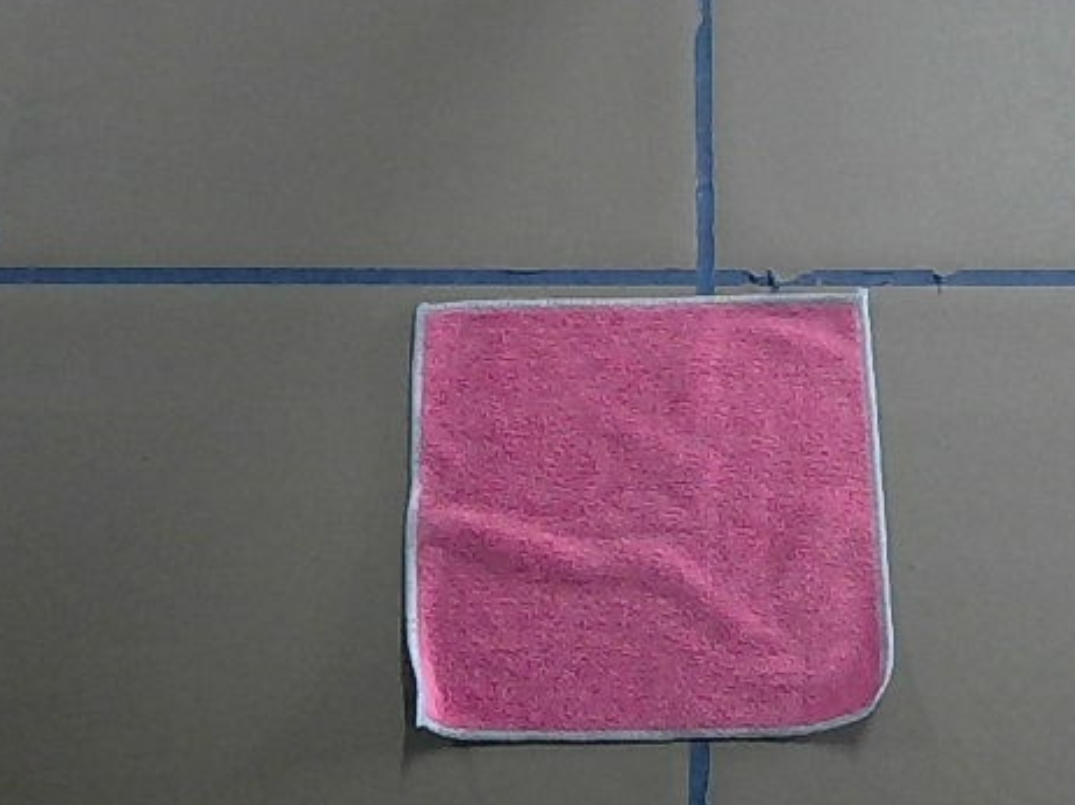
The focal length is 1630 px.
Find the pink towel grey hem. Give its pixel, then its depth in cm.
(631, 517), 84.6 cm
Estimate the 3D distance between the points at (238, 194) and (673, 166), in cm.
24.5
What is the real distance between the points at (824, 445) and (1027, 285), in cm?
14.9
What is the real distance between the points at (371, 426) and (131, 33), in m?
0.291
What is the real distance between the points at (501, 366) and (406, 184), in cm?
13.1
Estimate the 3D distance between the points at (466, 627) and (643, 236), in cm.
24.0
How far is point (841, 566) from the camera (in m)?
0.838
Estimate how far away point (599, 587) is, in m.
0.829
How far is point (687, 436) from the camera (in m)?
0.859
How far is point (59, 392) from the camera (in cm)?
86.8
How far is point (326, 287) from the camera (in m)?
0.893
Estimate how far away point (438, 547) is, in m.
0.837
